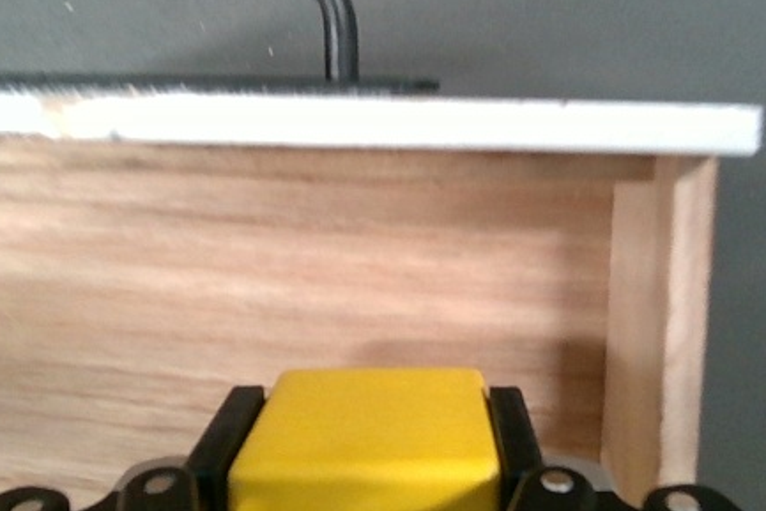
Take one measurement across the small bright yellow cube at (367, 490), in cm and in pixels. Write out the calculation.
Real size ≈ 4.7 cm
Edge pixels: (230, 490), (497, 490)
Size in pixels = 497 - 230 = 267 px
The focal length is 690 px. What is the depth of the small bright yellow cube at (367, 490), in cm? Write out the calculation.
Distance = focal length × real size / size in pixels = 690 × 4.7 / 267 = 12.1 cm
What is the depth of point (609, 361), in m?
0.206
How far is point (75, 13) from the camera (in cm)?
30.6
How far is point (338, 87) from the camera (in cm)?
17.1
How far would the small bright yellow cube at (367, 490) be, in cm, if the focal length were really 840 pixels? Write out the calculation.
Distance = focal length × real size / size in pixels = 840 × 4.7 / 267 = 14.8 cm
